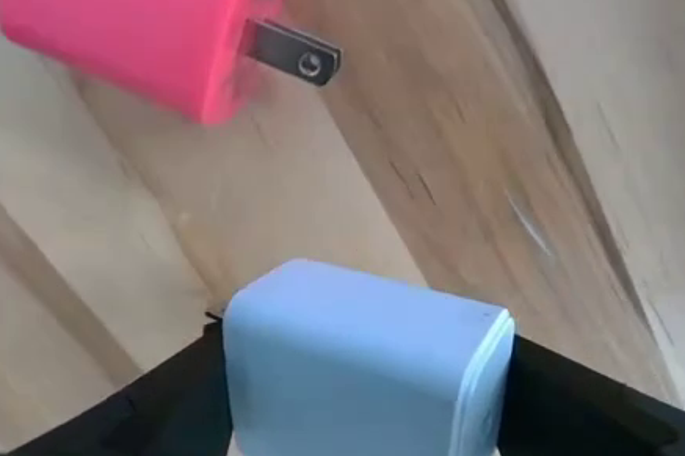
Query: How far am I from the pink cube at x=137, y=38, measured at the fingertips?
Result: The gap is 2.8 inches.
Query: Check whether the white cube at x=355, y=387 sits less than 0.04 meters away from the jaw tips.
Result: Yes.
